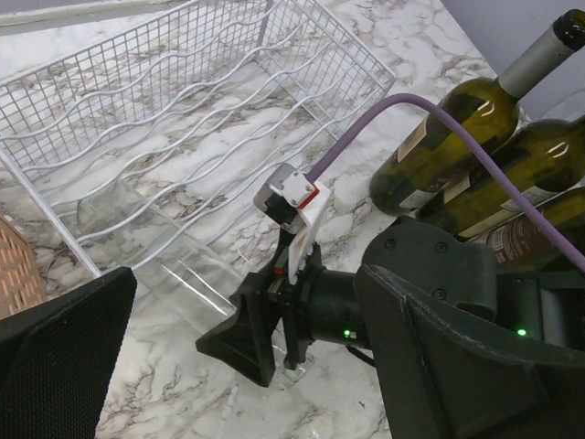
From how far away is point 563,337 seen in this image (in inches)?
9.43

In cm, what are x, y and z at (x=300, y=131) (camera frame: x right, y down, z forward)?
(1.0, -12.5, 56.7)

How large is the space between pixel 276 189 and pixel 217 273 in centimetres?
21.9

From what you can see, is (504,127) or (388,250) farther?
(504,127)

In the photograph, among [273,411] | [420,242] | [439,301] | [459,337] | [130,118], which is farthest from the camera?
[130,118]

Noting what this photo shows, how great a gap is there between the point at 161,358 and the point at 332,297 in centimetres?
21.8

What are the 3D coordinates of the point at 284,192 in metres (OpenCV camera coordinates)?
(-0.006, -0.018, 0.264)

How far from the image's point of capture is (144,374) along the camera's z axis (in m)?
0.393

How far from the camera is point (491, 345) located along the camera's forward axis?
77mm

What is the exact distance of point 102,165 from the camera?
46.8cm

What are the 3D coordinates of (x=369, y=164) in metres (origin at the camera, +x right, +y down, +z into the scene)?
(0.109, -0.079, 0.577)

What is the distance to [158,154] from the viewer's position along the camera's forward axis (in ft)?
1.619

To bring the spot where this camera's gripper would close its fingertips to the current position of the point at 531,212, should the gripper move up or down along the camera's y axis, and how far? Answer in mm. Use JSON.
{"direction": "up", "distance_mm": 26}

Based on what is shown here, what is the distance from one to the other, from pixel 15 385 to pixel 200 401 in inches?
14.27

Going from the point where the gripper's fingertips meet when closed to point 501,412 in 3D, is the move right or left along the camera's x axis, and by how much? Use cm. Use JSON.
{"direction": "right", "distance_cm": 5.2}

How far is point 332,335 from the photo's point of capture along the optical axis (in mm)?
297

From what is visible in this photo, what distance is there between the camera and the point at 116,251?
0.432m

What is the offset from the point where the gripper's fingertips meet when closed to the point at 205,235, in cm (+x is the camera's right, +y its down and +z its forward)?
(-8.8, -0.1, 32.1)

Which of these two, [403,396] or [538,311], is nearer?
[403,396]

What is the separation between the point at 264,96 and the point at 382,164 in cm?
19.6

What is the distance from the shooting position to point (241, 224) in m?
0.487

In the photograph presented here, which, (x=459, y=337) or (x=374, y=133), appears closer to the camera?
(x=459, y=337)

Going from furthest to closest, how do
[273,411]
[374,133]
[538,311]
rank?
[374,133] > [273,411] > [538,311]

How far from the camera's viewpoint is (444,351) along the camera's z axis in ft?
0.282

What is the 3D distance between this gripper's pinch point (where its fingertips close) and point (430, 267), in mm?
115

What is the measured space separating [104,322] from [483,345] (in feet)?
0.333

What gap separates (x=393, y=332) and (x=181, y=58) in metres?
0.552
